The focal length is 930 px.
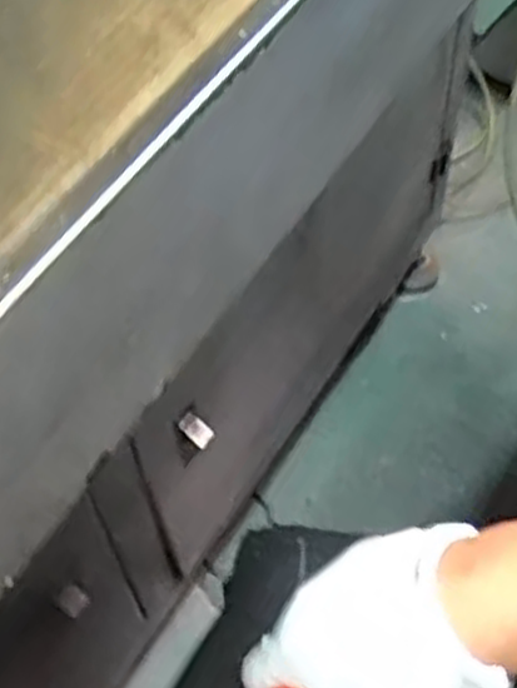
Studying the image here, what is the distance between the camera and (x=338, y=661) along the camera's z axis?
37.5 cm

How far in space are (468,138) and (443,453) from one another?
0.539 meters

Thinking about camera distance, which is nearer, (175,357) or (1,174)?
(1,174)

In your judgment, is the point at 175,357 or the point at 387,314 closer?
the point at 175,357

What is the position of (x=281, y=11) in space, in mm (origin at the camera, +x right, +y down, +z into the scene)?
(10, -141, 385)

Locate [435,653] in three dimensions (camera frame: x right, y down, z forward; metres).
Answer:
(0.065, 0.114, 0.355)

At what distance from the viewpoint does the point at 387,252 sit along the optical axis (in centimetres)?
111.4

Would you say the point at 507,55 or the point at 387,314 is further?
the point at 507,55

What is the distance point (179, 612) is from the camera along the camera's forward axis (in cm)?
109.5

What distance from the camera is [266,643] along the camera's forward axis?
1.322 feet

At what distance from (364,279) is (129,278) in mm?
719

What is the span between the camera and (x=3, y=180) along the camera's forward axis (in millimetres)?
363

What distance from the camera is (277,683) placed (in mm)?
394

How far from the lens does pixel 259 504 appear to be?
118.6 centimetres

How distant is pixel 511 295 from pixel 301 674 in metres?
1.067

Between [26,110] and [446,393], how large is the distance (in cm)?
99.1

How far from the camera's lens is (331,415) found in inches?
49.12

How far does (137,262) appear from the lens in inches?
14.90

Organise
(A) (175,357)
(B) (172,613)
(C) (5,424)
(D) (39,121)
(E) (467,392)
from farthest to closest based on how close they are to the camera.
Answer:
1. (E) (467,392)
2. (B) (172,613)
3. (A) (175,357)
4. (D) (39,121)
5. (C) (5,424)

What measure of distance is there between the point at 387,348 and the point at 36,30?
0.942 meters

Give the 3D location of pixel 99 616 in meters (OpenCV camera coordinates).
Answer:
(-0.179, 0.303, 1.054)

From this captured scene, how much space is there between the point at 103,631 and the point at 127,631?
0.028 m

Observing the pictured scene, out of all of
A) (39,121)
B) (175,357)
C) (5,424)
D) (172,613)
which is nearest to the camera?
(5,424)
